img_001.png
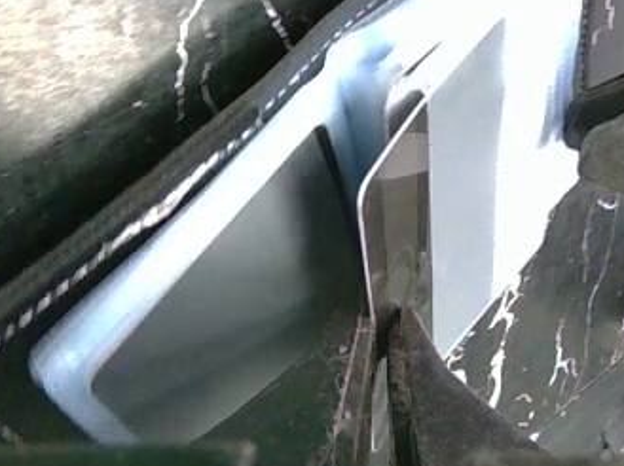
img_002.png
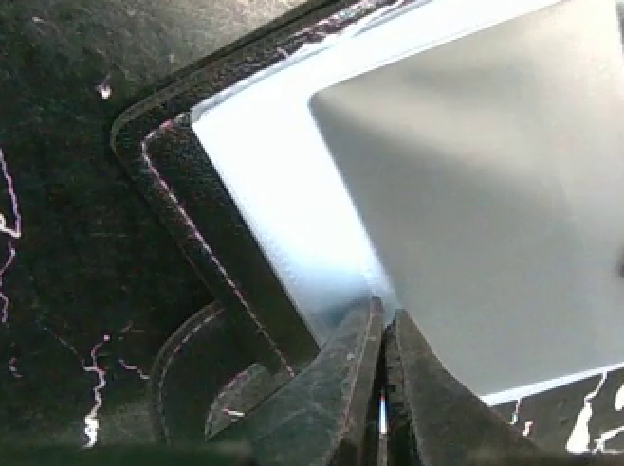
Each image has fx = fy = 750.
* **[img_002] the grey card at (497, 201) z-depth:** 136 mm
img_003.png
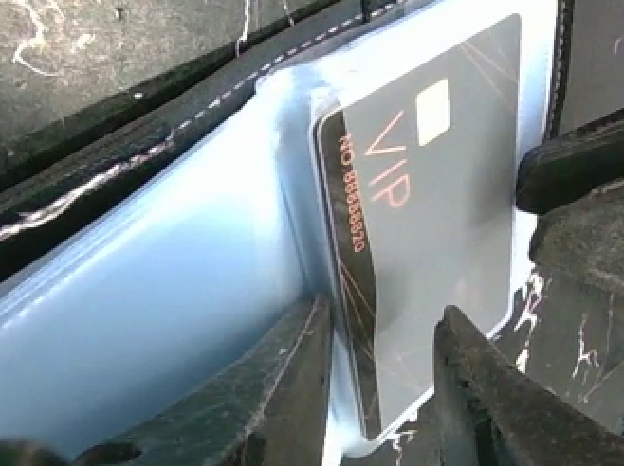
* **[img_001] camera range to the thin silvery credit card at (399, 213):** 139 mm
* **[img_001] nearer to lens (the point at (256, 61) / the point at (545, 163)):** the point at (256, 61)
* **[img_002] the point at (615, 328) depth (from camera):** 160 mm
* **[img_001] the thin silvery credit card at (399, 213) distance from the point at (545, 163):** 64 mm
